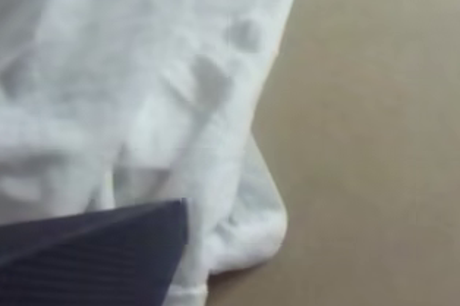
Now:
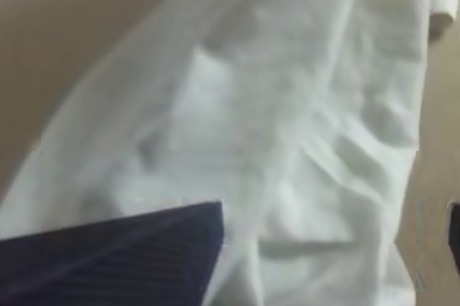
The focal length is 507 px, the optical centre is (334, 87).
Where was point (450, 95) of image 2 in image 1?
[329, 9]
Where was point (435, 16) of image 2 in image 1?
out of view
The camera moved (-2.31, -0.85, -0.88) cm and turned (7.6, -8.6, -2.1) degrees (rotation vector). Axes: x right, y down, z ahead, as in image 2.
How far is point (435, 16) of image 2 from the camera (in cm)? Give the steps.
Same point in image 1: out of view, so can't triangulate
Depth by eye ≈ 28.0 cm
